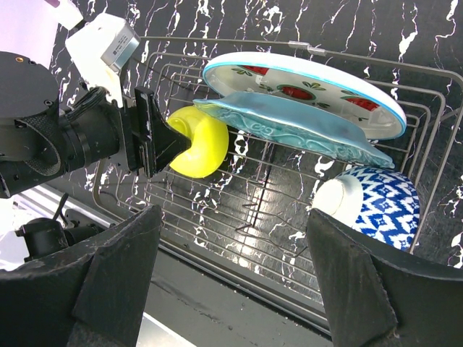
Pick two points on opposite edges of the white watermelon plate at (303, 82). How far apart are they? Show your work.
Actual size ≈ 17.5 cm
Edge pixels: (208, 60), (406, 120)
Size in pixels = √((406 - 208)² + (120 - 60)²) = 207 px
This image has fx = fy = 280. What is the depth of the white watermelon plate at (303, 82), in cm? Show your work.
Depth = focal length · actual size / size in pixels = 280 · 17.5 / 207 = 23.7 cm
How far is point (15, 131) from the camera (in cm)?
20.1
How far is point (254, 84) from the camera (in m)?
0.31
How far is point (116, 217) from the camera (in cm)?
55.8
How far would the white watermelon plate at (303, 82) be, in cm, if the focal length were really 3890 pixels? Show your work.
Depth = focal length · actual size / size in pixels = 3890 · 17.5 / 207 = 328.9 cm
